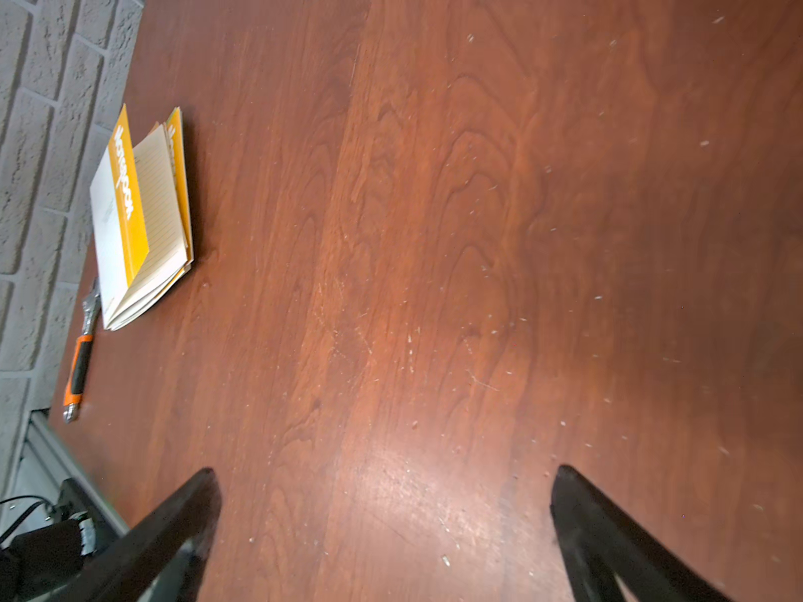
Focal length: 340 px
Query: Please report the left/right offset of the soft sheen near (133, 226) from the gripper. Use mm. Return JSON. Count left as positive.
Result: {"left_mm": 279}
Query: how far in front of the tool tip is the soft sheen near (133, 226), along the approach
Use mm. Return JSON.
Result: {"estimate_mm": 292}
